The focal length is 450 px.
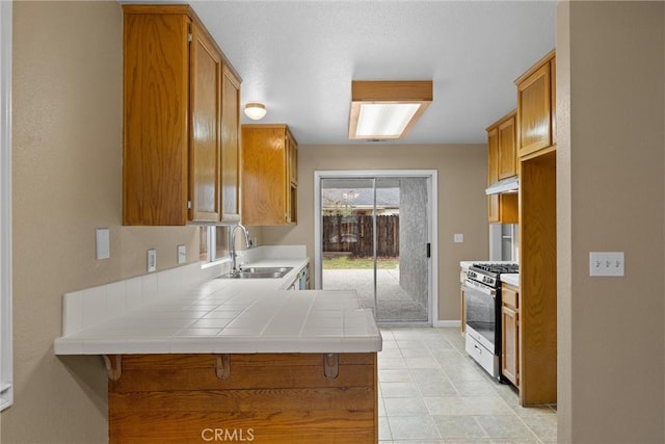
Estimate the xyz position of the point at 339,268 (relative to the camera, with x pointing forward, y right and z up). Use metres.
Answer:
(5.75, 0.09, -0.59)

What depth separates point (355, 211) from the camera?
574 centimetres

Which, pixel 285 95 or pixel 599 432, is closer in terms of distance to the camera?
pixel 599 432

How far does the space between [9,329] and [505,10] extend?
90.9 inches

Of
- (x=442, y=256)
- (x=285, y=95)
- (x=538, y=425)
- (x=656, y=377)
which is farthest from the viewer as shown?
(x=442, y=256)

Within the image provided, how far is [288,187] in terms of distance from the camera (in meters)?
4.65

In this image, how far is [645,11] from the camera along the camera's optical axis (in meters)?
2.03

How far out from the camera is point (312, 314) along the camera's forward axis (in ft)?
6.48

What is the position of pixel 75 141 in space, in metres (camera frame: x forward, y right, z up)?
(1.65, -0.94, 0.29)

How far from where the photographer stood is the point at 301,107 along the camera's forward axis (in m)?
3.82

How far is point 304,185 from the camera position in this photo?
5637mm

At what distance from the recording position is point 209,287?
9.35ft

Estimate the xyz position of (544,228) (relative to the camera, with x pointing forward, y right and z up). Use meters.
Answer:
(3.21, 1.51, -0.04)

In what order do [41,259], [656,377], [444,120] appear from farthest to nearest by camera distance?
[444,120] → [656,377] → [41,259]

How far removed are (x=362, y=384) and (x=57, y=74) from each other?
1.59 meters

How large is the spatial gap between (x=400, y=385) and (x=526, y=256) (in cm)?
140

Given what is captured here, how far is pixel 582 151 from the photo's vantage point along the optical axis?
2.03m

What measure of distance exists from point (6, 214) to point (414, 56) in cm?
218

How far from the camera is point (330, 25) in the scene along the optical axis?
88.5 inches

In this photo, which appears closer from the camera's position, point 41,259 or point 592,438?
point 41,259

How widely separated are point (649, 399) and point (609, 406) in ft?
0.58

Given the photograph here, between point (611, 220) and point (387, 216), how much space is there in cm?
376

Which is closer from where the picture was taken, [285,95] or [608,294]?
[608,294]
